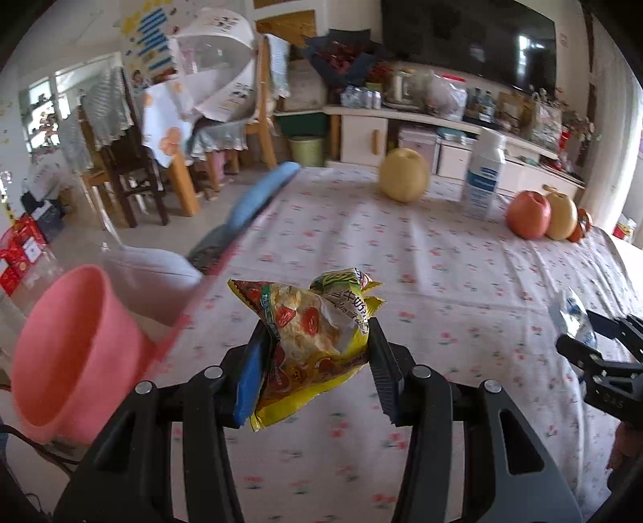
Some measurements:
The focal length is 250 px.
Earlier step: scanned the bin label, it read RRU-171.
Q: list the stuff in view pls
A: A snack packet, a black gripper, a patterned tablecloth, round fruit-like objects, a white bottle, a TV, cabinets and chairs.
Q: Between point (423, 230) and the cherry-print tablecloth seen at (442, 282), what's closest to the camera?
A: Pretty sure it's the cherry-print tablecloth seen at (442, 282).
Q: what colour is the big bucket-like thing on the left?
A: Pink
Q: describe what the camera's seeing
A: A black gripper is holding a colourful snack packet above a table with a floral cloth, in a cluttered room with a TV on the far wall.
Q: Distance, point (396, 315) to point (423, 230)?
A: It's about 0.139 metres.
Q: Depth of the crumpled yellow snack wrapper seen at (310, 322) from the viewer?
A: Roughly 0.098 metres from the viewpoint.
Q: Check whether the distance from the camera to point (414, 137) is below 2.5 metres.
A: yes
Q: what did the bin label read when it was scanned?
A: The bin label read RRU-171.
